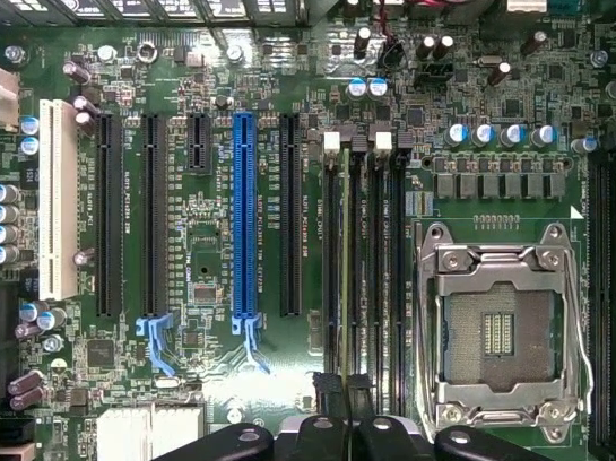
Measured from the camera, the empty processor socket near [502, 331] is 20.3 cm away.
Straight-line distance, pixel [598, 451] to the empty processor socket near [502, 331]: 7.1 cm.
As the crow flies, pixel [466, 267] to pixel [248, 38] is 14.5 cm.
From the lens, pixel [466, 267] is about 20.1 cm away.
Looking through the camera, pixel [71, 43] is about 20.4 cm away.
